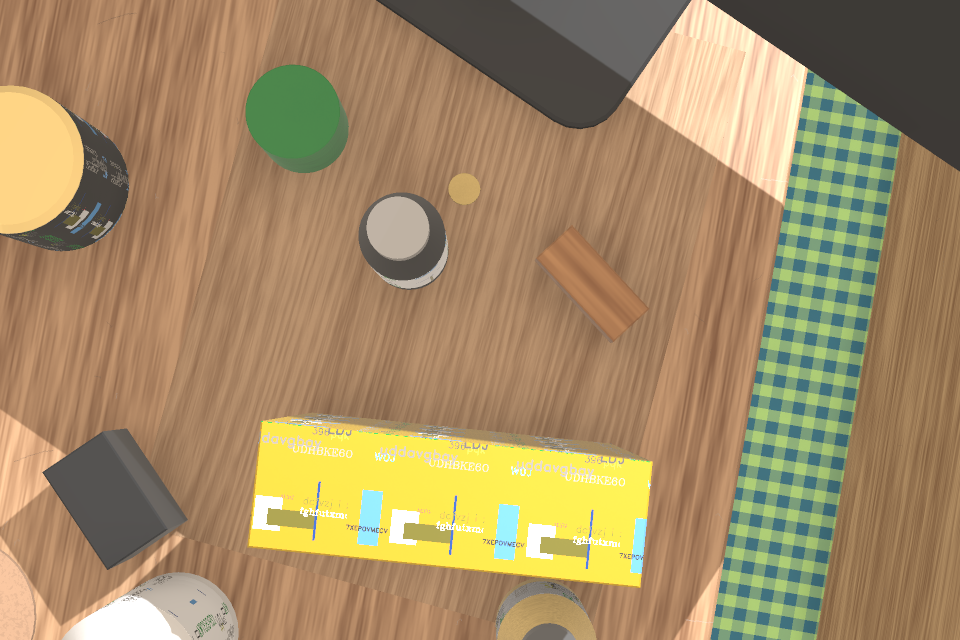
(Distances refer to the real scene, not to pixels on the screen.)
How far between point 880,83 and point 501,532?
0.935 feet

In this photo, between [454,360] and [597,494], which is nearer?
[597,494]

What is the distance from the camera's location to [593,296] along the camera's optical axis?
0.859m

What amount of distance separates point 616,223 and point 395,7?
6.83 inches

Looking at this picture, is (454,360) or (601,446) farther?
(454,360)

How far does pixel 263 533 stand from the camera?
667mm

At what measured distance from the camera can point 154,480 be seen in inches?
33.83

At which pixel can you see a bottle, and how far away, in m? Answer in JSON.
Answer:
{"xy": [404, 240], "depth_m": 0.751}

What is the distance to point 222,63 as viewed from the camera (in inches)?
34.92

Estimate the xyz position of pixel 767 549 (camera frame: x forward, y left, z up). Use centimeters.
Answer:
(175.2, -32.2, -25.7)

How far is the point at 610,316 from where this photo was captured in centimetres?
85.9

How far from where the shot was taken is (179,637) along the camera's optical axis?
735 millimetres

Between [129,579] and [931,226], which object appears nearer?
[129,579]

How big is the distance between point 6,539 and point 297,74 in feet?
1.007

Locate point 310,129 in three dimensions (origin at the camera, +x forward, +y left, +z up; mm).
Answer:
(827, 89, 101)

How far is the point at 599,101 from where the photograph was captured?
876 mm

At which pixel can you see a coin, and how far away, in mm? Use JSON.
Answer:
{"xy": [464, 189], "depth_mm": 882}

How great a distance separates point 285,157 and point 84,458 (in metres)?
0.189

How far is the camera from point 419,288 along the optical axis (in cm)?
88.1
